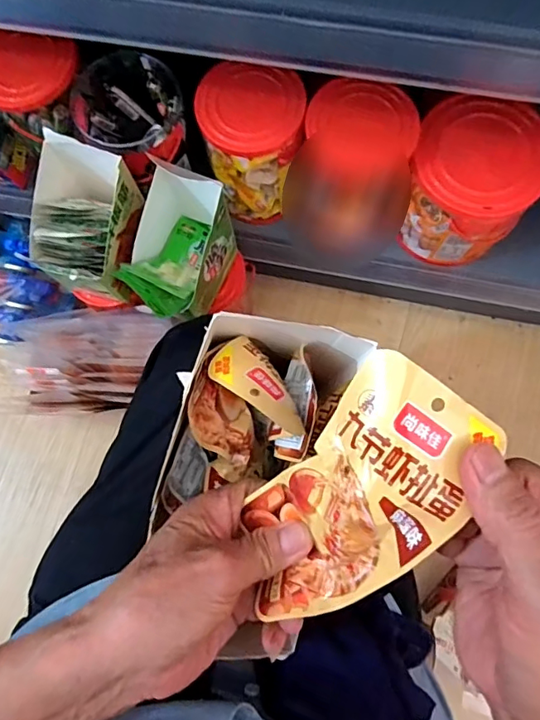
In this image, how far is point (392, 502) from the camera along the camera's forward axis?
208 mm

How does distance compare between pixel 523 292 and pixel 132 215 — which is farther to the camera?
pixel 523 292

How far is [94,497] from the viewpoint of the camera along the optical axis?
0.413 meters

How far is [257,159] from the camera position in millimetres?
617

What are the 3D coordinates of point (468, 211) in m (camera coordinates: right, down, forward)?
(0.241, -0.181, 0.617)

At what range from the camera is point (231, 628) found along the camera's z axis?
0.280 metres

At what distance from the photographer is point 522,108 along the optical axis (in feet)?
2.046

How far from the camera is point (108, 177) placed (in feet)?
2.198

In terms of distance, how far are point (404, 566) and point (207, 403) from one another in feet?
0.469

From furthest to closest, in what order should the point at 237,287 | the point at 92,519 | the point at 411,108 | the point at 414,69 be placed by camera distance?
the point at 414,69 > the point at 237,287 > the point at 411,108 > the point at 92,519

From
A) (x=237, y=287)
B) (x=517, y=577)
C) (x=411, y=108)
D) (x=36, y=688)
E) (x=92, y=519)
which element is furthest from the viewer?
(x=237, y=287)

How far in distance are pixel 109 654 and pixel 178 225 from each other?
572 millimetres

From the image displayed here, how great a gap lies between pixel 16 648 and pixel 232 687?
0.586 feet

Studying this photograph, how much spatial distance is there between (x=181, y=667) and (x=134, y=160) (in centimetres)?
55.6

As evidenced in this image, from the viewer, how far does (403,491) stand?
0.207 m

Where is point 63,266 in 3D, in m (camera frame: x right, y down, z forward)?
(-0.253, -0.115, 0.621)

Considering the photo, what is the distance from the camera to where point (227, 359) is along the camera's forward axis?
291 mm

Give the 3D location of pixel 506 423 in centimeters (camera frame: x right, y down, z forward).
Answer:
(41.2, 11.0, 88.4)

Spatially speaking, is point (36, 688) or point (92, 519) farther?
point (92, 519)

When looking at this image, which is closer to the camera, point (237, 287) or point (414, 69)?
point (237, 287)

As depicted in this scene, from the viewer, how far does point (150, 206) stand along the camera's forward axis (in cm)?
60.6

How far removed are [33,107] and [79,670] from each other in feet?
2.067

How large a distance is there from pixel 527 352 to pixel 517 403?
0.094 m
